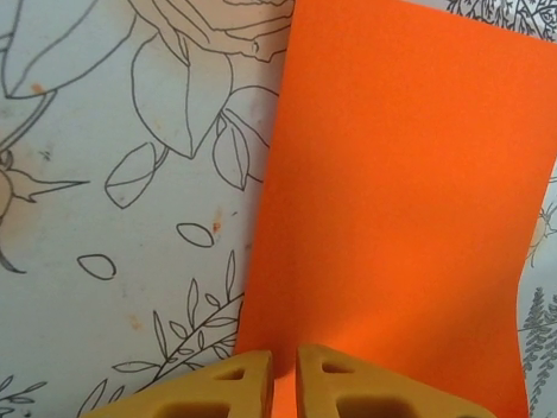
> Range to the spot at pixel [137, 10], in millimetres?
60
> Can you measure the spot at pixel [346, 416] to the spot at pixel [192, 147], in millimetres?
47
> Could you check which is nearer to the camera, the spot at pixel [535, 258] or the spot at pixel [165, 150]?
spot at pixel [165, 150]
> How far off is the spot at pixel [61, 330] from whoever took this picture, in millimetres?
69
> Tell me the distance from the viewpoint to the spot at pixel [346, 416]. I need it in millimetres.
71
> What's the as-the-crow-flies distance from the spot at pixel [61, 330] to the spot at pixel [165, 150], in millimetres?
31
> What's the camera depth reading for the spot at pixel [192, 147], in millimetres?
71
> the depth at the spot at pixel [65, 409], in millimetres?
73
